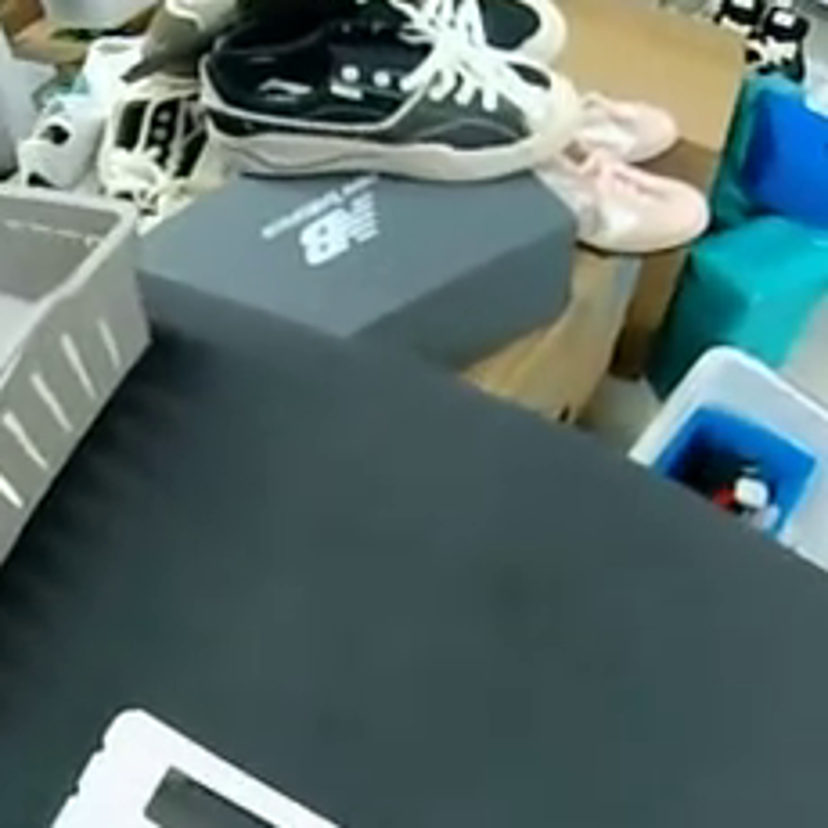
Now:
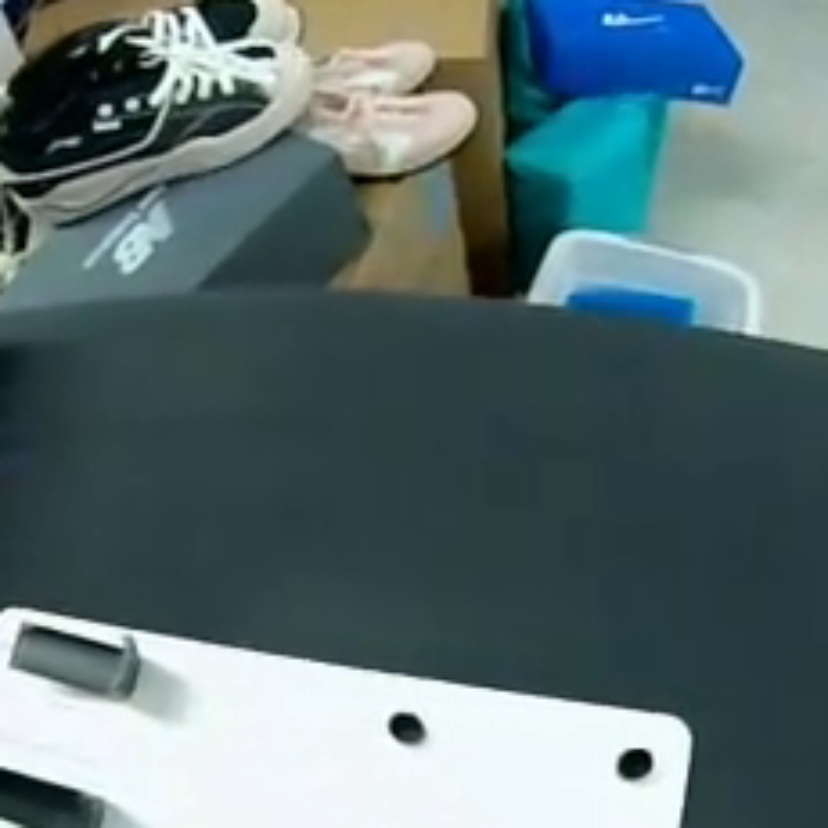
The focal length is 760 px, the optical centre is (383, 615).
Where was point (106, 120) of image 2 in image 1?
[347, 84]
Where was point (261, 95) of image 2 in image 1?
[522, 125]
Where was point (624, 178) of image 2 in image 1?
[790, 309]
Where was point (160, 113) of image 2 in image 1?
[408, 100]
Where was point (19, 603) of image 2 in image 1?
[146, 705]
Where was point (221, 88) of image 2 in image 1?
[482, 100]
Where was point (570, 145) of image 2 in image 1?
[758, 262]
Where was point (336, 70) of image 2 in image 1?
[578, 111]
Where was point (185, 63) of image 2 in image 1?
[451, 55]
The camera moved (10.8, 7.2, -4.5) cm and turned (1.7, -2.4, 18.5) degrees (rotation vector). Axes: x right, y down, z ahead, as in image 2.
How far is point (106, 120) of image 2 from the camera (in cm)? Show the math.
In image 1: (347, 84)
Lens distortion: too large to triangulate
Depth by eye: about 51.3 cm
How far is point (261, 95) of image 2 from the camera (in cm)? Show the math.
In image 1: (522, 125)
Lens distortion: too large to triangulate
Depth by eye: about 53.6 cm
